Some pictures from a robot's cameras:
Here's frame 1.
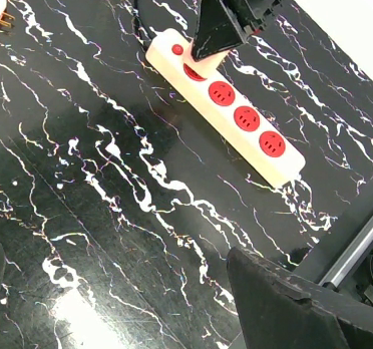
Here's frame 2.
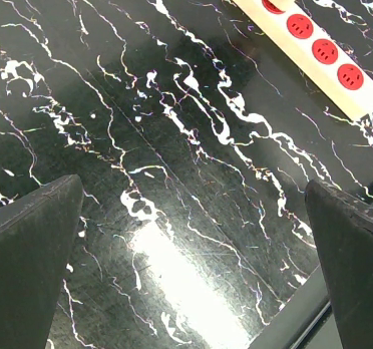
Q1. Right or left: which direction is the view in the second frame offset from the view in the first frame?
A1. Left

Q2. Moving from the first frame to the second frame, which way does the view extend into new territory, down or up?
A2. Down

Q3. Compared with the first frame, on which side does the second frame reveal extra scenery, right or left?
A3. Left

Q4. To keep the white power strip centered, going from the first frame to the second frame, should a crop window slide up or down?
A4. Up

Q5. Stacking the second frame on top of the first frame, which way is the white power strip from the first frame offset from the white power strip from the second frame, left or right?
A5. Left

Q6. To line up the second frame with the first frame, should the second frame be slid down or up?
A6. Down

